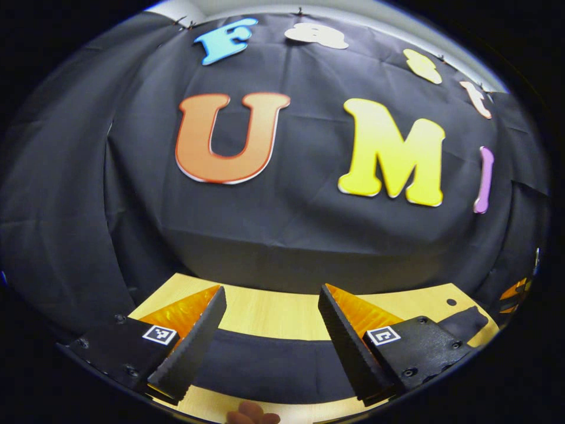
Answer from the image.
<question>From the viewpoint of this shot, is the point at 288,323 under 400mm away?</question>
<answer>Yes</answer>
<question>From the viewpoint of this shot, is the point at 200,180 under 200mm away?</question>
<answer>No</answer>
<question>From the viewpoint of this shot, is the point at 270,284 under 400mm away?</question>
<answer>Yes</answer>
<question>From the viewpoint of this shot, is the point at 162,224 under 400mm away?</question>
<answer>Yes</answer>
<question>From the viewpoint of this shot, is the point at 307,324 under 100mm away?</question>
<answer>No</answer>
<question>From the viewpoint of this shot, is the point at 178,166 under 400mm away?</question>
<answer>Yes</answer>
